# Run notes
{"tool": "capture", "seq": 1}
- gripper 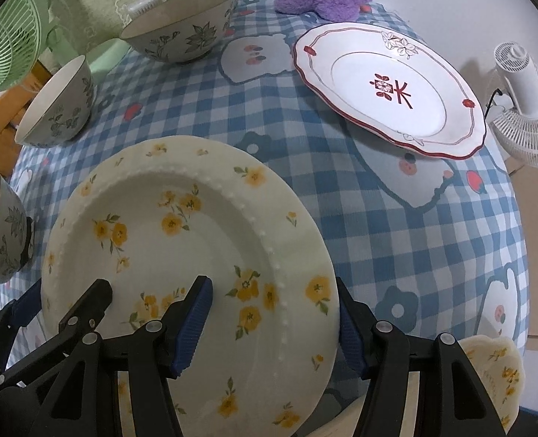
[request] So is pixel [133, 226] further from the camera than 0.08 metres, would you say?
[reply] yes
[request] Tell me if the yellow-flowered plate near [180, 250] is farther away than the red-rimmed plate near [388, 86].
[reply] no
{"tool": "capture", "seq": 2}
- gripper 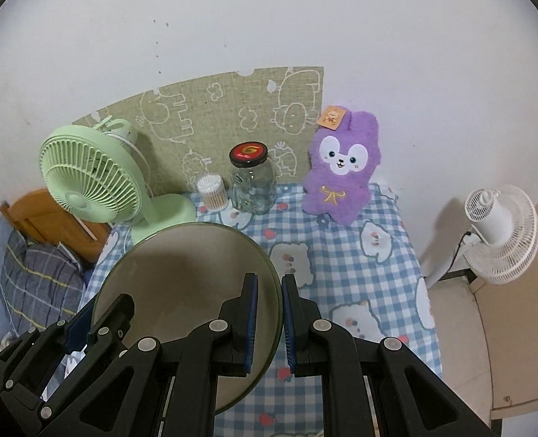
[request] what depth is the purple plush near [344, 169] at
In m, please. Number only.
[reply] 0.388
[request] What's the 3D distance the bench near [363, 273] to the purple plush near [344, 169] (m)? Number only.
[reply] 0.188
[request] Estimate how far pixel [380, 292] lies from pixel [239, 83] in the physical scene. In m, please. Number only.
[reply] 0.450
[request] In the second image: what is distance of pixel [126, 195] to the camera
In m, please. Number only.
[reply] 0.303
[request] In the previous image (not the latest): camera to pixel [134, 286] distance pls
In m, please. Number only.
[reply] 0.126
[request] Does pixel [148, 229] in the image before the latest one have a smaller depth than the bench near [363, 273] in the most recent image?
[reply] yes
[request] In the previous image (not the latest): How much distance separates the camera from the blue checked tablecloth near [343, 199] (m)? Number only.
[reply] 0.139
